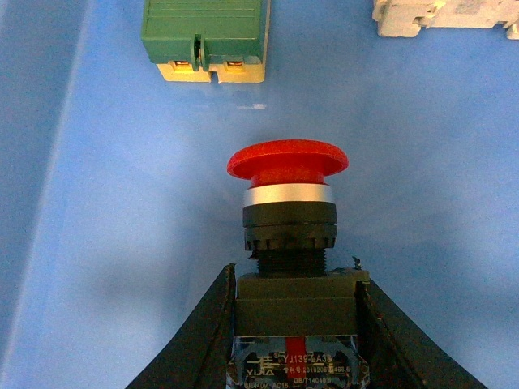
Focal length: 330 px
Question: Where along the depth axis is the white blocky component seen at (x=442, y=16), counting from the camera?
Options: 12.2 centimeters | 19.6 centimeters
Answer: 12.2 centimeters

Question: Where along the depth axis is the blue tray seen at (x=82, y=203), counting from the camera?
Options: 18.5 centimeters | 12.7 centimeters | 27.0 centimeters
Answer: 12.7 centimeters

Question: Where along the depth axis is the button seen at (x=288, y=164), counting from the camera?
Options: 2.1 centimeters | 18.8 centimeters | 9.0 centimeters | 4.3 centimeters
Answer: 9.0 centimeters

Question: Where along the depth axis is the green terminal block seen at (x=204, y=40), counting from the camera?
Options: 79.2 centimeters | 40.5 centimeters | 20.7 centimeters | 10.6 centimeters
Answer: 10.6 centimeters

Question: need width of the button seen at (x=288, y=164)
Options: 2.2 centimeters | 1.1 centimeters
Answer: 1.1 centimeters

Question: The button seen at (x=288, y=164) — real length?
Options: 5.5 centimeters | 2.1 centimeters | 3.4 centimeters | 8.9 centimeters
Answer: 3.4 centimeters

